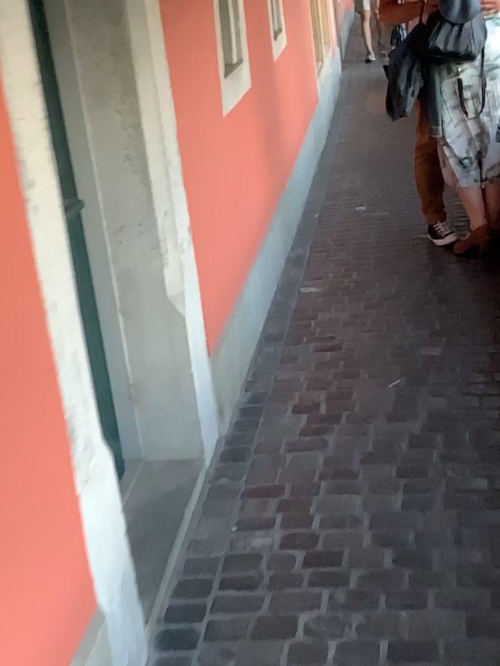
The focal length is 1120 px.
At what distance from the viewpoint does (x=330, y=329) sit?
13.6 feet

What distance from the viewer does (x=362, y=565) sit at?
257 cm

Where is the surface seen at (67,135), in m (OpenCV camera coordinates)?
(-0.45, -0.49, 2.77)

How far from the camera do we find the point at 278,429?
336 cm

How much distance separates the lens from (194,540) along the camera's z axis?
2765 millimetres

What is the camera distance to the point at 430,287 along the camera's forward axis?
4458 millimetres

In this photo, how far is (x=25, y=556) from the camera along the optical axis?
1738 mm

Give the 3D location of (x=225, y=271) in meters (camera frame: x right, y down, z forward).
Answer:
(-0.08, -0.21, 3.83)

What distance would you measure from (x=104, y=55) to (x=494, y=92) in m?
2.37

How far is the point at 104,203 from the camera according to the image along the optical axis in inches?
116

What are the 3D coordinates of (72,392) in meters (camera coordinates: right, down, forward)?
(-0.32, 0.11, 2.05)

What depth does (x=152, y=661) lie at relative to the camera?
2.32m

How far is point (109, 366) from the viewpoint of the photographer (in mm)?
3054
